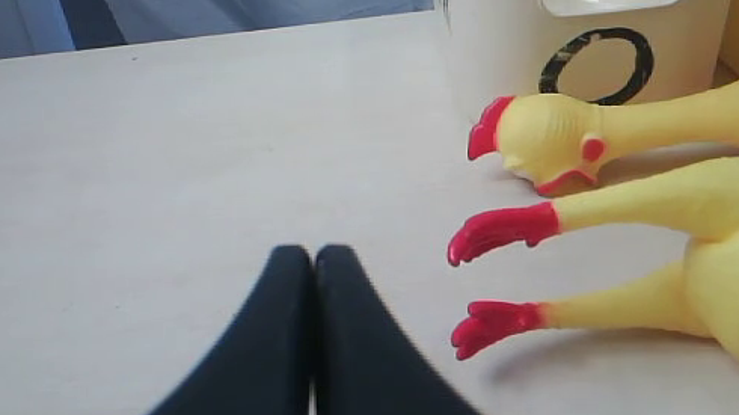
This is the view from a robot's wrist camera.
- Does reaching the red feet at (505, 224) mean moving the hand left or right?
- Looks like right.
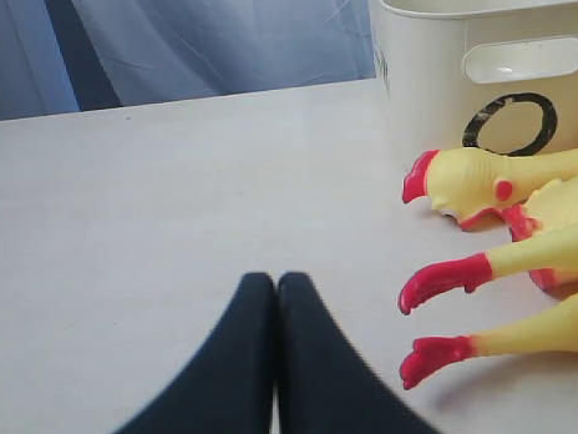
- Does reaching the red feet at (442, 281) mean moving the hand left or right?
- Looks like right.
